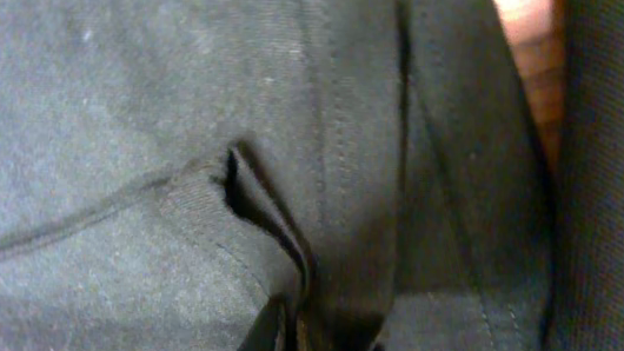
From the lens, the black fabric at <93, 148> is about 0.108 m away.
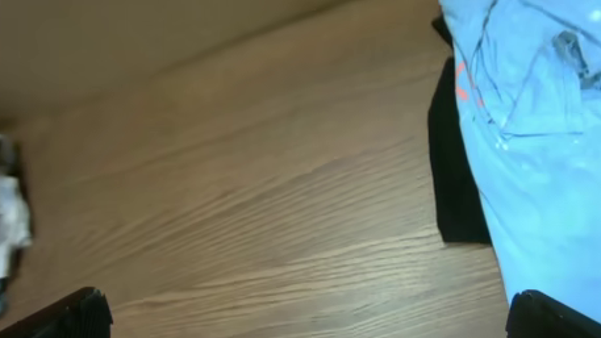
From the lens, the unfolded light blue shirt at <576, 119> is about 0.491 m away.
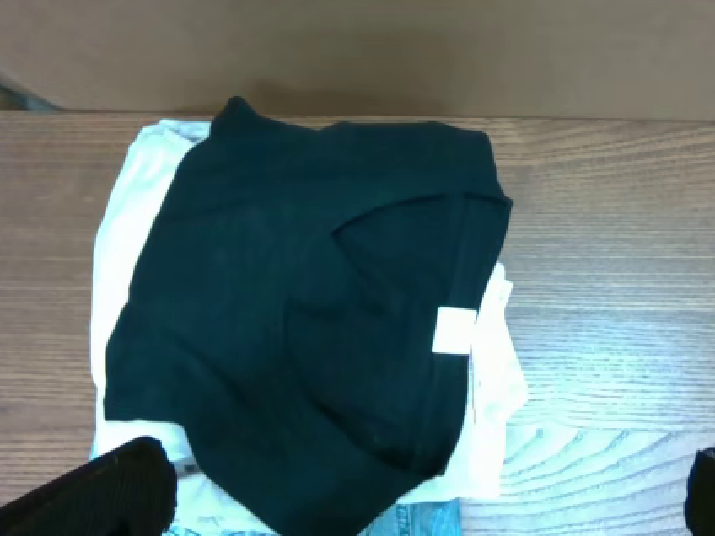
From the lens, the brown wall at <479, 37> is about 0.344 m away.
